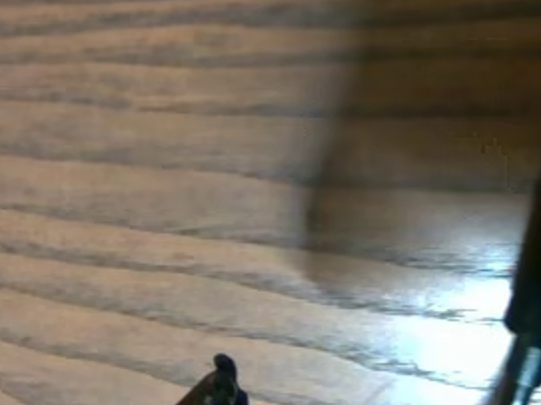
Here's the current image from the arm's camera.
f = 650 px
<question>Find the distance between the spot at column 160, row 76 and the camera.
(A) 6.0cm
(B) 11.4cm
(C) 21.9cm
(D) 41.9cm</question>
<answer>(B) 11.4cm</answer>
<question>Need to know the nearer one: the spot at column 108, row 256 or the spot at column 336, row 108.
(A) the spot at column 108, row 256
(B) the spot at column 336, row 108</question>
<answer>(B) the spot at column 336, row 108</answer>
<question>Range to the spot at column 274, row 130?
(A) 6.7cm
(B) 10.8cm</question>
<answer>(B) 10.8cm</answer>
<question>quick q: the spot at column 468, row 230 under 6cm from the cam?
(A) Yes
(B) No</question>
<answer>(B) No</answer>
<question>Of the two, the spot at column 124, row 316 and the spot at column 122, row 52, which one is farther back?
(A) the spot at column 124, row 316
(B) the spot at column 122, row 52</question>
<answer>(A) the spot at column 124, row 316</answer>
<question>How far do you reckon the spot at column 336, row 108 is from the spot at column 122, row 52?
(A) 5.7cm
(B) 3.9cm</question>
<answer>(B) 3.9cm</answer>
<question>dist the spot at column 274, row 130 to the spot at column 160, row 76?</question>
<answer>2.2cm</answer>
